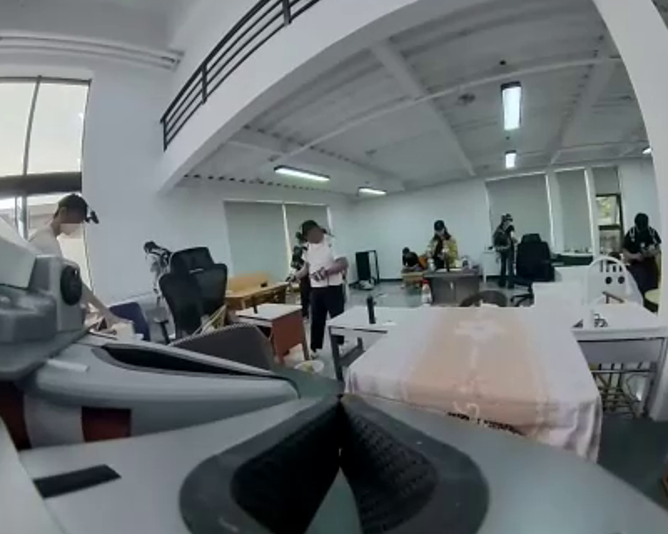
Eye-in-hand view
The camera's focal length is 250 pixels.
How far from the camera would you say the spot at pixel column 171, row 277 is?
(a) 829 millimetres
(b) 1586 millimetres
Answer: (b) 1586 millimetres
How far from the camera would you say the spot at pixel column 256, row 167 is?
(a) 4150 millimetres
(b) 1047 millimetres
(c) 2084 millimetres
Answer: (a) 4150 millimetres
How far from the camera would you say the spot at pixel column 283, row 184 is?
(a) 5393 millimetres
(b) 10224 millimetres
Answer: (a) 5393 millimetres
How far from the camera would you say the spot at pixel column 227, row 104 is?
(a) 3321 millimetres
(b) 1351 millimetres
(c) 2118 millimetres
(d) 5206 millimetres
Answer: (c) 2118 millimetres
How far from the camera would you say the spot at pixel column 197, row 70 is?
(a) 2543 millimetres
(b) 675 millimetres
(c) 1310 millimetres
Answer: (a) 2543 millimetres
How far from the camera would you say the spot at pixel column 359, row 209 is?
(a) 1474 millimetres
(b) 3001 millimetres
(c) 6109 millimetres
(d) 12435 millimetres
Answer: (c) 6109 millimetres
